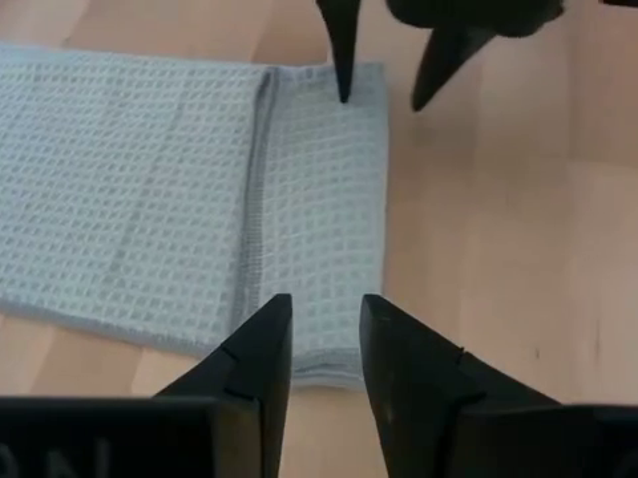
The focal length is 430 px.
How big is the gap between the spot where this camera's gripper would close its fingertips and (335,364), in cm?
9.0

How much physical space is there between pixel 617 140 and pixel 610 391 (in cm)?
13.1

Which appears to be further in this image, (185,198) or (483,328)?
(185,198)

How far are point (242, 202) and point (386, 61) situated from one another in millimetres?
127

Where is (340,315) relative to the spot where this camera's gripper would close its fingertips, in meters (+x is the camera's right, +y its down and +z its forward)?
(0.008, 0.015, 0.092)

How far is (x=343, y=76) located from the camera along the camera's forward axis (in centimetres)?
23.8

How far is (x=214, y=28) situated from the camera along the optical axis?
0.957ft

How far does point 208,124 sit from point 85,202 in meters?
0.084

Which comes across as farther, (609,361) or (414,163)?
(414,163)

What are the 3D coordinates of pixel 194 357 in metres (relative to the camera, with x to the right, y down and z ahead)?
(-0.058, 0.056, 0.197)

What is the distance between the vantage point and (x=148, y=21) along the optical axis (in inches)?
11.78

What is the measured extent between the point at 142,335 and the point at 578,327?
0.199 metres

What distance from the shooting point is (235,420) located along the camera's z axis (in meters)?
0.036

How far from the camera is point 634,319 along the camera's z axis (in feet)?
0.642

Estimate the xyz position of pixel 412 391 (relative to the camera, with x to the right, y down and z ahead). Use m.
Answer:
(0.016, 0.026, 0.073)

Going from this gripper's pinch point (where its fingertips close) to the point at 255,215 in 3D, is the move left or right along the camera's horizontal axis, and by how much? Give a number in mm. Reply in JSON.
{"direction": "left", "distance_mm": 36}

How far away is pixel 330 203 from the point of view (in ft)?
0.747

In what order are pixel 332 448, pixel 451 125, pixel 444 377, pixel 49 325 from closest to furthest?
1. pixel 444 377
2. pixel 332 448
3. pixel 49 325
4. pixel 451 125

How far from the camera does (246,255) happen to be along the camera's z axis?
0.715 feet

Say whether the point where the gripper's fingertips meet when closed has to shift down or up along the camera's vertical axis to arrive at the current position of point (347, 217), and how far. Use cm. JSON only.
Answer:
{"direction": "up", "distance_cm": 3.2}

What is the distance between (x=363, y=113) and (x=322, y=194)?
5.7 centimetres

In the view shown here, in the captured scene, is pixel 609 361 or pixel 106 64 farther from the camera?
pixel 106 64

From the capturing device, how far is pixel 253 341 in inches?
3.02

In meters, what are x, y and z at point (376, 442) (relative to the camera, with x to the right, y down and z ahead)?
(0.024, 0.085, 0.179)

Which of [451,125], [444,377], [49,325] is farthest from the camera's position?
[451,125]

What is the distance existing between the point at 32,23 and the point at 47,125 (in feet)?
0.331

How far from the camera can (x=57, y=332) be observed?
0.674 feet
